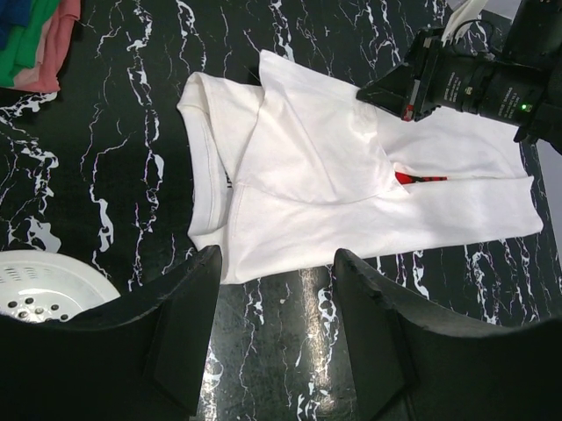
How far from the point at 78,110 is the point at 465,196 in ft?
1.882

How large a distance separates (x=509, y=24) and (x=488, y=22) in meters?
0.083

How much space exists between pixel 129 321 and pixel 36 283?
11.69 inches

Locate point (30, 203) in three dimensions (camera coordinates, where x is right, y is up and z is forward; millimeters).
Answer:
(-233, 9, 314)

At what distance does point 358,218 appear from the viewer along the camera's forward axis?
0.456m

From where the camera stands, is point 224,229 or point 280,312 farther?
point 280,312

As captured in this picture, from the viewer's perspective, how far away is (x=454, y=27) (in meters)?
0.356

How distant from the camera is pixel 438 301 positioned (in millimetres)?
524

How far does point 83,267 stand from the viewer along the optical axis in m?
0.252

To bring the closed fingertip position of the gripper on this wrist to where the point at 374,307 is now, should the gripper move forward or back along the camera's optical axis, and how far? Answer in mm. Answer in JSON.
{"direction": "back", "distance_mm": 59}

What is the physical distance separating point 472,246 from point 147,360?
24.28 inches

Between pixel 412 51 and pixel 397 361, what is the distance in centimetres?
40.1

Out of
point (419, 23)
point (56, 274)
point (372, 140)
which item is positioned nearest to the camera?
point (56, 274)

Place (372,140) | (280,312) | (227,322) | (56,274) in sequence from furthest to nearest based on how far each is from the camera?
(372,140)
(280,312)
(227,322)
(56,274)

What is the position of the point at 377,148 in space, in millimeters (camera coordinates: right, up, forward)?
(139, 95, 500)

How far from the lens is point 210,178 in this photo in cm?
38.9

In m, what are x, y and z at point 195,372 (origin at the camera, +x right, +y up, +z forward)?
(-0.028, -0.052, 0.111)

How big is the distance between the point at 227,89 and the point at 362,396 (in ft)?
1.217

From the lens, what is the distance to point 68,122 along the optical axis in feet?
1.107

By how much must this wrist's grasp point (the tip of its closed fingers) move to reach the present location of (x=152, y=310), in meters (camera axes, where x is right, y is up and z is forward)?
(-0.028, -0.003, -0.071)

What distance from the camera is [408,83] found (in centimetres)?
41.2

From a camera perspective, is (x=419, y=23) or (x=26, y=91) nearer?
(x=26, y=91)

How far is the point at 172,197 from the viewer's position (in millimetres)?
372

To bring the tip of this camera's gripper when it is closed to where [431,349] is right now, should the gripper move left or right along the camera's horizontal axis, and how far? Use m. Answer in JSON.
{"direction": "right", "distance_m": 0.027}

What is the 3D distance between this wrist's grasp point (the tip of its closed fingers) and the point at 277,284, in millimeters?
270

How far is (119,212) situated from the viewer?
34.6cm

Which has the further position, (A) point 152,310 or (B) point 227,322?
(B) point 227,322
